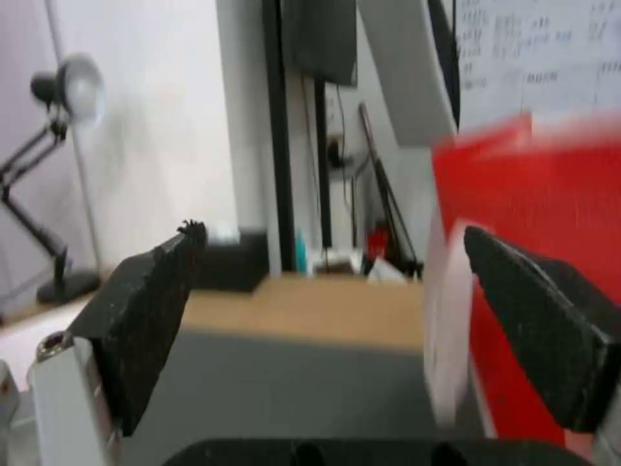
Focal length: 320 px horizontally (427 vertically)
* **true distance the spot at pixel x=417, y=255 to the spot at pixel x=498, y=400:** 297 cm
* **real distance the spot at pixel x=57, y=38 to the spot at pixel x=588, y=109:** 314 cm
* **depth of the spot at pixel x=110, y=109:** 93 cm
